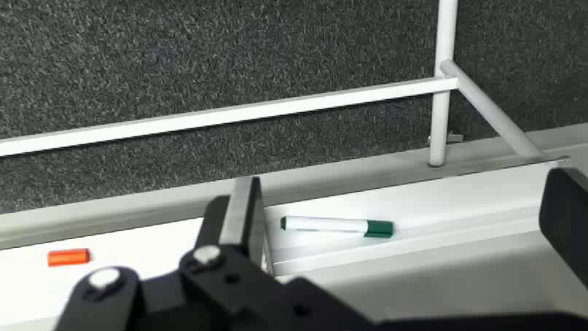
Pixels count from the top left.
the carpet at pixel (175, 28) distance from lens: 1.132m
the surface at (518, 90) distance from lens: 1.245m
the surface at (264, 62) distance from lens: 1.170m
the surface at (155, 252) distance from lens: 0.645m
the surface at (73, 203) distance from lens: 1.307m
